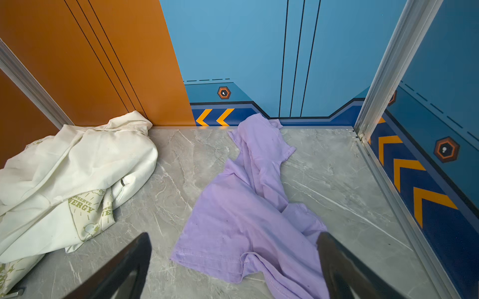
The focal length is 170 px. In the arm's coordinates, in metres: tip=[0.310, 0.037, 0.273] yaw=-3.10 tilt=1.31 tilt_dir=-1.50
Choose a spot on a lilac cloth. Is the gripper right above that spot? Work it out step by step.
Lilac cloth: at (248, 233)
Where the gripper would land: below the image
Gap right in the image ≈ 0.004 m
Gap up in the image ≈ 0.111 m
Image right, in the arm's axes = (cos(yaw), sin(yaw)) = (cos(-3.10), sin(-3.10)) = (-0.999, -0.042)
Image up, in the arm's axes = (-sin(yaw), cos(yaw)) = (0.042, -0.999)
Move = gap right * image right + gap up * image up = 0.004 * (-0.999, -0.042) + 0.111 * (0.042, -0.999) = (0.001, -0.111) m
New position = tip + move = (0.310, 0.037) + (0.001, -0.111) = (0.311, -0.074) m
Distance to move = sqrt(0.001^2 + (-0.111)^2) = 0.111 m
Lined up (within 0.02 m)? 0.111 >= 0.02, so no
